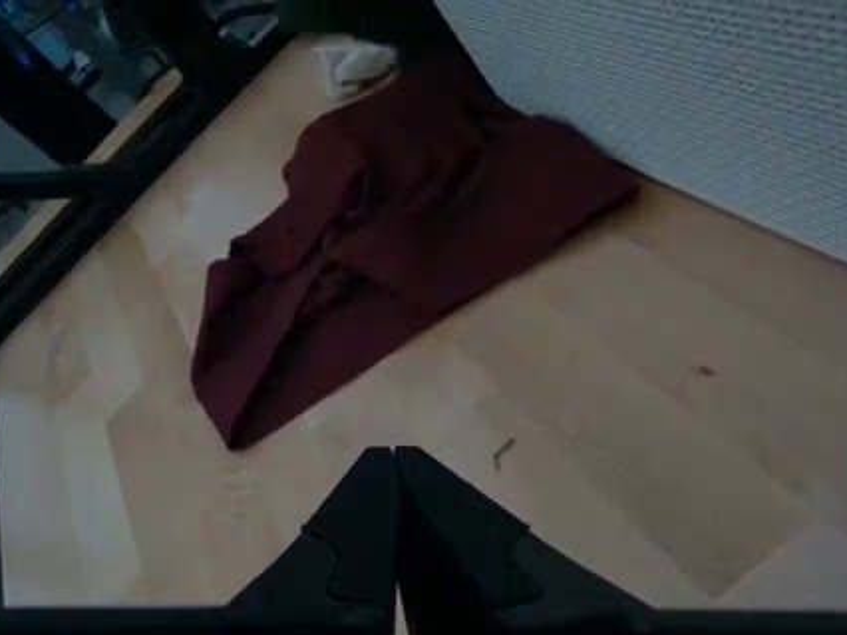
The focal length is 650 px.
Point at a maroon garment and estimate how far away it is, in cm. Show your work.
Position in the image: (442, 186)
Opposite edges: (200, 335), (539, 119)
Apparent span = sqrt((539 - 200)^2 + (335 - 119)^2) = 402 px
Real span ≈ 23.1 cm
Distance from the camera = focal length * real span / apparent span = 650 * 23.1 / 402 = 37.4 cm
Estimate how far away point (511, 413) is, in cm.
28.1
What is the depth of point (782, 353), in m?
0.229
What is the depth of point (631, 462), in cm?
24.2
